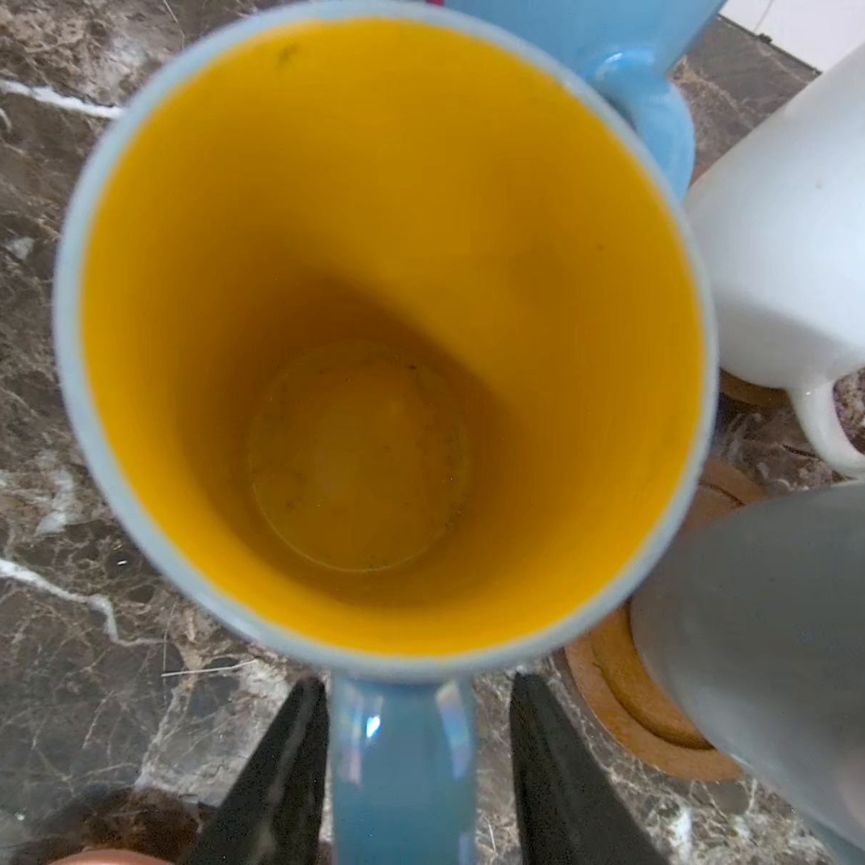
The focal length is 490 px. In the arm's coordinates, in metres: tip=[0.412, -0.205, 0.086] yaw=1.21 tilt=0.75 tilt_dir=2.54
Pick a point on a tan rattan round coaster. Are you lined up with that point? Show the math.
Tan rattan round coaster: pixel (636, 713)
Going straight down, the gripper lands at: (365, 652)
Error right in the image ≈ 0.095 m
Error up in the image ≈ -0.021 m
Image right, in the arm's axes = (cos(yaw), sin(yaw)) = (cos(1.21), sin(1.21)) = (0.353, 0.936)
Image up, in the arm's axes = (-sin(yaw), cos(yaw)) = (-0.936, 0.353)
Move = error right × image right + error up × image up = 0.095 × (0.353, 0.936) + (-0.021) × (-0.936, 0.353) = (0.053, 0.082) m
New position = tip + move = (0.412, -0.205) + (0.053, 0.082) = (0.465, -0.123) m
Distance to move = √(0.053² + 0.082²) = 0.098 m
Lined up (within 0.02 m)? 0.098 ≥ 0.02, so no
